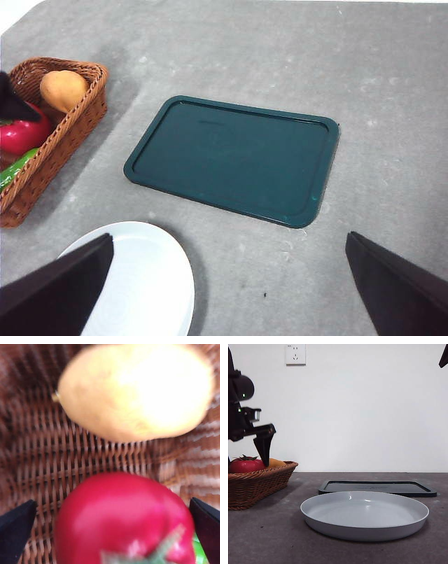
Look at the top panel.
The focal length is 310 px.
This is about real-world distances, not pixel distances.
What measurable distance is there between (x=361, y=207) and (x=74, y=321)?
12.81 inches

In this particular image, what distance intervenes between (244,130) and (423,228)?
0.246 meters

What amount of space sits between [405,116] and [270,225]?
0.755ft

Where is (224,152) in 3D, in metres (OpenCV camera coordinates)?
(-0.007, -0.020, 0.433)

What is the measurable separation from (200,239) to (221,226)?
0.091ft

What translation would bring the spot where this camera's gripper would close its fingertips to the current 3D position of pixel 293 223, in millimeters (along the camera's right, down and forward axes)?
(71, 33, 230)

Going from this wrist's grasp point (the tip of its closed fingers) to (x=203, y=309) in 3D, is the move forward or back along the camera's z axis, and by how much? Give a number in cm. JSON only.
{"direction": "forward", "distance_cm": 20.4}

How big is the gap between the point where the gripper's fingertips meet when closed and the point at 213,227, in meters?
0.258

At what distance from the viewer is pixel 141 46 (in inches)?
24.64

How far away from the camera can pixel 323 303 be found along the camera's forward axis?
31.0 centimetres

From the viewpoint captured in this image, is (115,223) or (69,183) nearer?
(115,223)

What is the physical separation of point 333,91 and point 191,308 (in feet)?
1.141

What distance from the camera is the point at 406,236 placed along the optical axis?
33.0 centimetres

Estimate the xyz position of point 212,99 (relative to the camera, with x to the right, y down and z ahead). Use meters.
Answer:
(-0.027, -0.107, 0.501)

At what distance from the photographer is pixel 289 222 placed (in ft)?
1.164

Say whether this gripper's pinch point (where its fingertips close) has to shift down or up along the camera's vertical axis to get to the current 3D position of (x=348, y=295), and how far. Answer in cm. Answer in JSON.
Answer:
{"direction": "down", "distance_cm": 9.6}

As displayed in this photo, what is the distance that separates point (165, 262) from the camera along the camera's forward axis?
0.357m

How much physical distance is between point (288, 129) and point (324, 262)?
183 mm

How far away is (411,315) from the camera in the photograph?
0.279 feet

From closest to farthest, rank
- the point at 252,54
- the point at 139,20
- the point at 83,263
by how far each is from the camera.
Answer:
the point at 83,263 < the point at 252,54 < the point at 139,20

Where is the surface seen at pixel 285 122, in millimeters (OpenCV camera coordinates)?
(79, -62, 441)

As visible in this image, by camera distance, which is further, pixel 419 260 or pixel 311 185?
pixel 311 185

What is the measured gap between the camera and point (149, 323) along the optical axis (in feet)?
1.070

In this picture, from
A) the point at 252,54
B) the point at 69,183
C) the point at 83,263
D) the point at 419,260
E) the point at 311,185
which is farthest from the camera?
the point at 252,54

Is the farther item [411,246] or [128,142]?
[128,142]

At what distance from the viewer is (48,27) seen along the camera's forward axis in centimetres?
74.6

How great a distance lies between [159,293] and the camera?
34.1 centimetres
